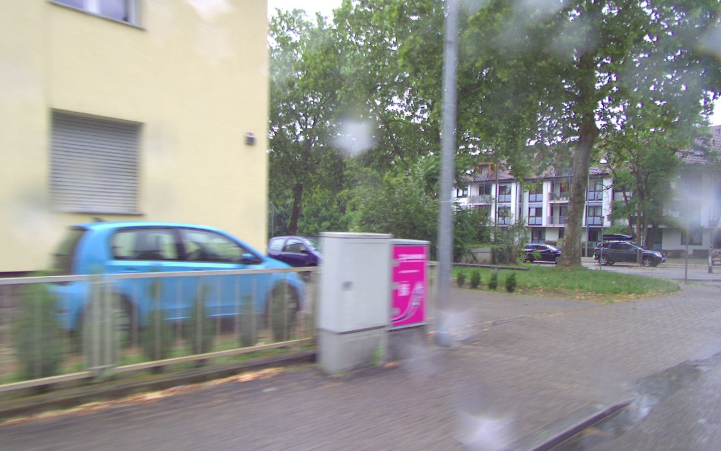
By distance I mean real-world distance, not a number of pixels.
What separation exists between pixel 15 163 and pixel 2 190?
42cm

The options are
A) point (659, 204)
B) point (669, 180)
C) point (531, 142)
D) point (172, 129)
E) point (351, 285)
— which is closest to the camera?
point (351, 285)

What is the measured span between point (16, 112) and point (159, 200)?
2.38m

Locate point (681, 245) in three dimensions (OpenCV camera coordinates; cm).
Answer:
(3191, 203, 5226)

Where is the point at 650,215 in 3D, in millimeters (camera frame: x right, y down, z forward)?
(26557, -832, 47878)

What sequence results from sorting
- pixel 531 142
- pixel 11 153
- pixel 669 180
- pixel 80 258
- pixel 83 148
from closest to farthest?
pixel 80 258 < pixel 11 153 < pixel 83 148 < pixel 531 142 < pixel 669 180

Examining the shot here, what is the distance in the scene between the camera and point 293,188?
42.7 m

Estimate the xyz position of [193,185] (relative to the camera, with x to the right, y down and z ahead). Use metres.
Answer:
(-3.02, -0.69, 8.87)

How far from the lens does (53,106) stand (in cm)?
722

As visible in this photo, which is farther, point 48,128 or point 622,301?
point 622,301

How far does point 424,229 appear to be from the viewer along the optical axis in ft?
65.9

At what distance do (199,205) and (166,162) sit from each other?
937 mm

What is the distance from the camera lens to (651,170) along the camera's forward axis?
4683 cm

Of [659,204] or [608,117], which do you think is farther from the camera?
[659,204]

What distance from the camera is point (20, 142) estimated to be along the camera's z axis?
691 cm

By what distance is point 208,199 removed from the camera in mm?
9085

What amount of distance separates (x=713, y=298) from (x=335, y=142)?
1018 inches

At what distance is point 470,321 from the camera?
796cm

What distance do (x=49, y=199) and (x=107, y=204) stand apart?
869mm

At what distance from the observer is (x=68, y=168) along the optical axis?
7.63 metres

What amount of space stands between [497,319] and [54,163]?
733 centimetres

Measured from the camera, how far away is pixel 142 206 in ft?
27.1

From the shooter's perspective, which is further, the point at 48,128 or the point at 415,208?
the point at 415,208
